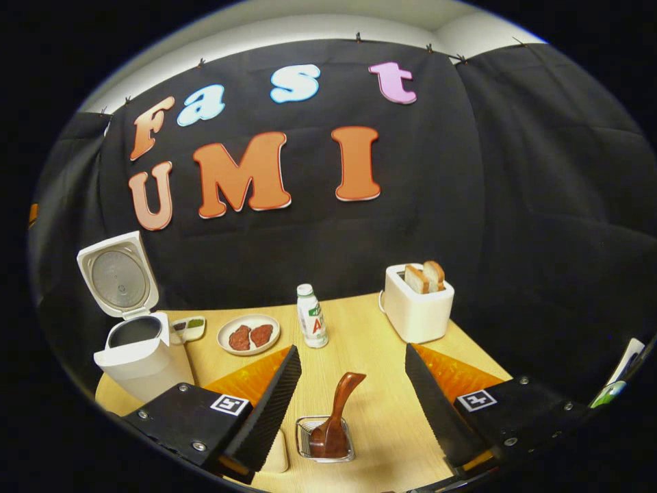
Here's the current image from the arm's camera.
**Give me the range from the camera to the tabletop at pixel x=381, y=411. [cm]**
28.8 centimeters

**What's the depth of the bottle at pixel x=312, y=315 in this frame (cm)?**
49.8 centimeters

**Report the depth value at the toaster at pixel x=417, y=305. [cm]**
43.2 centimeters

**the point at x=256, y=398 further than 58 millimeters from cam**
yes

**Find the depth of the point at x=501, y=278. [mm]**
724 millimeters

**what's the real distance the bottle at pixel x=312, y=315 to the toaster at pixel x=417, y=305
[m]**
0.242 meters

